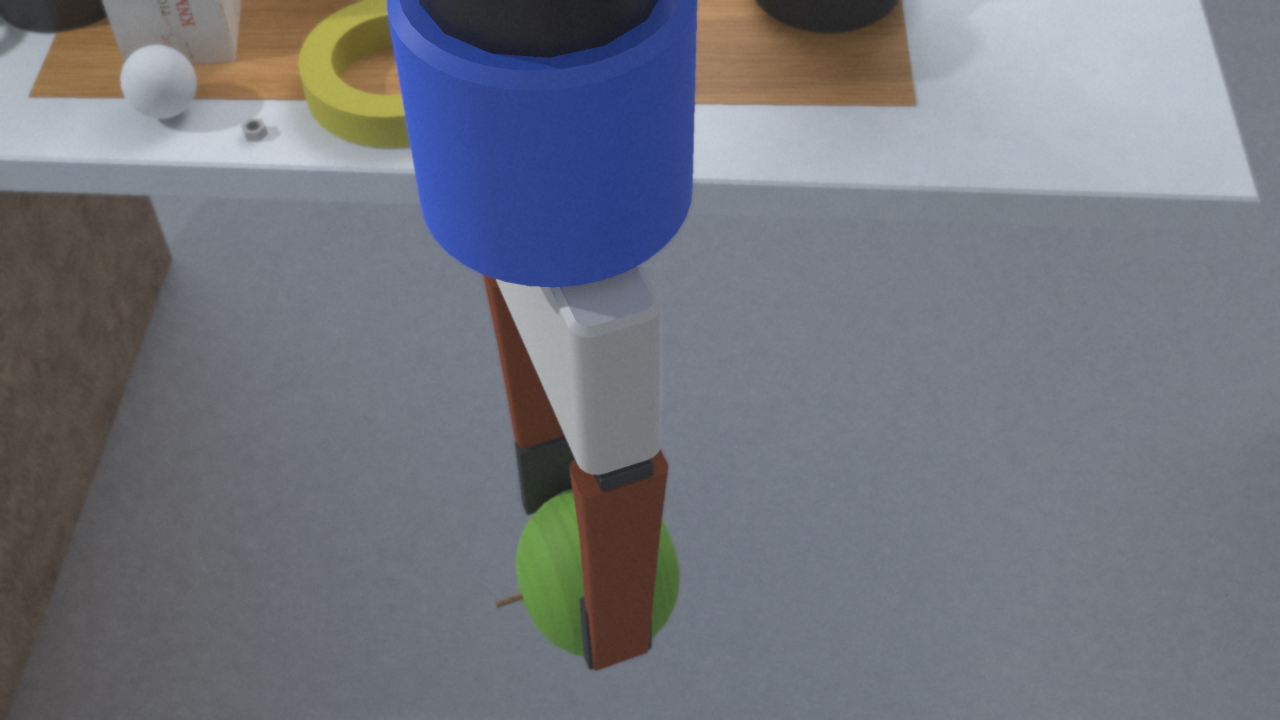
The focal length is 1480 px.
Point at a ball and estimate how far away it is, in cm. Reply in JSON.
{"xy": [158, 81], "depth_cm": 85.6}
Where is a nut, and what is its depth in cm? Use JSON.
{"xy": [254, 129], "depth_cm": 88.1}
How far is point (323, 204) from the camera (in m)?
2.18
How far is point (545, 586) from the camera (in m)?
0.52
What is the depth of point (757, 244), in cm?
211.8
